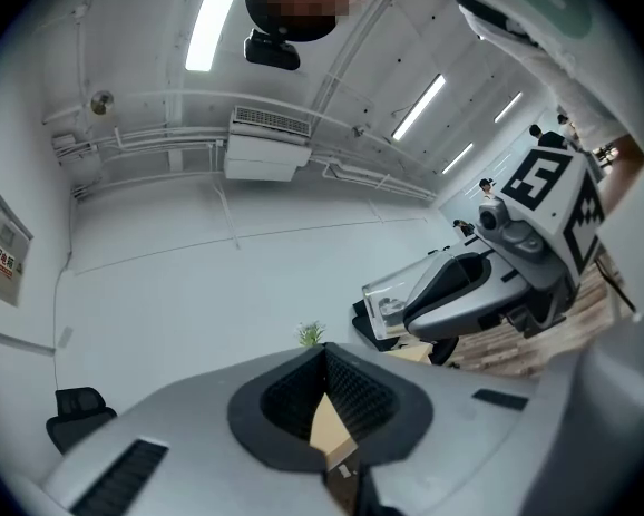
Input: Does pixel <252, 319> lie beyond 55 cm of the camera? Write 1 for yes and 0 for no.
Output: 1
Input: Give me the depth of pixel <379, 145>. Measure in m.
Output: 2.80 m
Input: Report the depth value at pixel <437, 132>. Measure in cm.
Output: 261 cm
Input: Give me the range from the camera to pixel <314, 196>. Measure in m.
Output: 2.22 m
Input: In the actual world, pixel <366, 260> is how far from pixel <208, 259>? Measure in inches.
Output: 67 in
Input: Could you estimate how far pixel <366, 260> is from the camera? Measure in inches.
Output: 81 in
